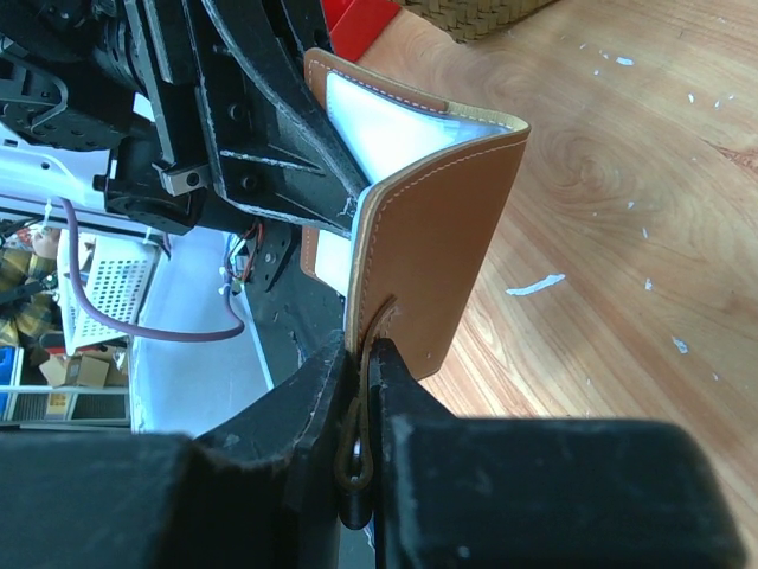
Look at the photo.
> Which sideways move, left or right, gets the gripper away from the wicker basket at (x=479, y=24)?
left
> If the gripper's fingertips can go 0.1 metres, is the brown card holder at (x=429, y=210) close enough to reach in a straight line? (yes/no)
yes
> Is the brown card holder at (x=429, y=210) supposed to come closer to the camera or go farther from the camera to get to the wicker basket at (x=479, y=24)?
farther
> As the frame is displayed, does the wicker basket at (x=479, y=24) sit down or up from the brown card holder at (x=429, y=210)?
up
